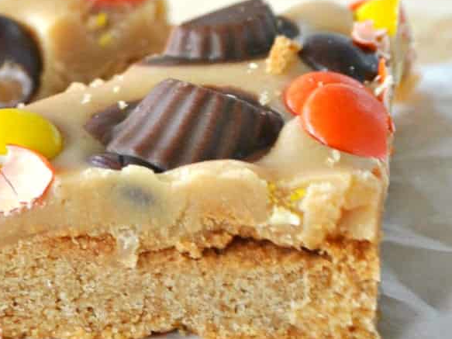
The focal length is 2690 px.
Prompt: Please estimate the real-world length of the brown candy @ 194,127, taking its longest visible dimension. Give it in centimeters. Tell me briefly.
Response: Maybe 2.0 cm.

